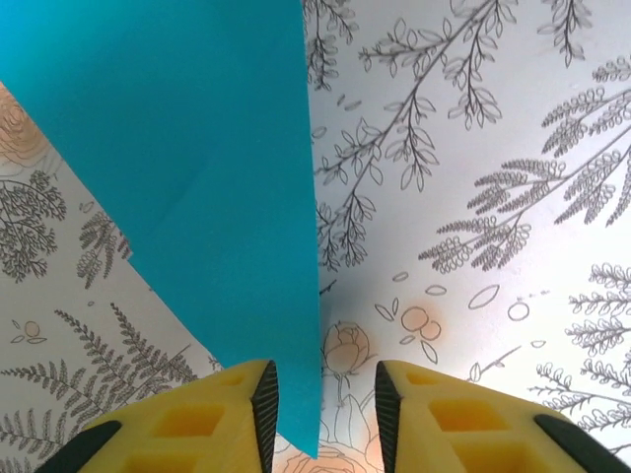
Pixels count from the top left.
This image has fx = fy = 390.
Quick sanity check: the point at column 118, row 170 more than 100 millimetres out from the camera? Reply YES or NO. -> YES
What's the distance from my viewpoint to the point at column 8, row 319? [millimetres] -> 167 millimetres
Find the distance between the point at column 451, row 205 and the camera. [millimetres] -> 123 millimetres
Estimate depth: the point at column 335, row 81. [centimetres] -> 12.7 centimetres
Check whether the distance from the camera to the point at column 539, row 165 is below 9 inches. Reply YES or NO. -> YES
